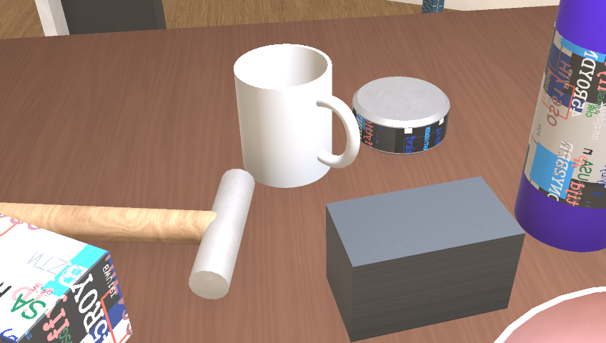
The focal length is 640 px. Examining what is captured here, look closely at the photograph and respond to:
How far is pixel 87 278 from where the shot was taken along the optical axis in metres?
0.345

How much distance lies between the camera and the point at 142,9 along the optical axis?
237.3 cm

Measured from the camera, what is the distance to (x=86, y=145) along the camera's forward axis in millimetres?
574

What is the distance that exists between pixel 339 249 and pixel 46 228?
22.2 cm

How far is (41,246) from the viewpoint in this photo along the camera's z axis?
0.362 metres

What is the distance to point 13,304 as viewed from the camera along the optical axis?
0.327m

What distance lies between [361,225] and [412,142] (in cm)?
17.6

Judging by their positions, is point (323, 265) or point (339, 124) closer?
point (323, 265)

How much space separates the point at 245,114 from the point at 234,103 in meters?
0.140

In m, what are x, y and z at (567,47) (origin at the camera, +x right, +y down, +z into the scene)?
(0.159, -0.074, 0.380)

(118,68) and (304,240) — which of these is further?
(118,68)

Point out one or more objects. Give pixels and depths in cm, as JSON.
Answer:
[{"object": "can", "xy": [401, 115], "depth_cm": 53.4}, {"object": "block", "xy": [420, 256], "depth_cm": 36.0}, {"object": "mug", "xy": [290, 116], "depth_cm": 47.5}, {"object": "hammer", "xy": [161, 228], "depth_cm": 45.0}]

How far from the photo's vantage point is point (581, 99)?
0.385m

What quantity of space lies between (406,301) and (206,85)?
0.362 metres

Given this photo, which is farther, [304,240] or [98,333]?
[304,240]

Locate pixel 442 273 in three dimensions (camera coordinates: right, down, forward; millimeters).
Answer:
(82, 60, 373)

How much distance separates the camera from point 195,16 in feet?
9.417

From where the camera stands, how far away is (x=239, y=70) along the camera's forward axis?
499 millimetres
